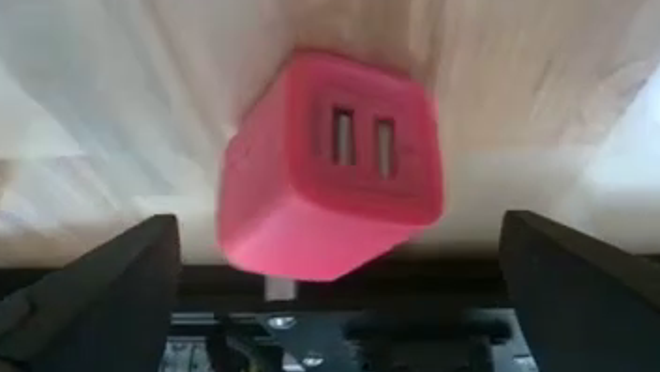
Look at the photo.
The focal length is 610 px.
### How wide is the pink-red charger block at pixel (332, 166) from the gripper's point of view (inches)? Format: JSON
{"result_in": 1.9}

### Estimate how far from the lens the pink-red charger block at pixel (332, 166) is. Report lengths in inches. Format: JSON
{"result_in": 4.2}

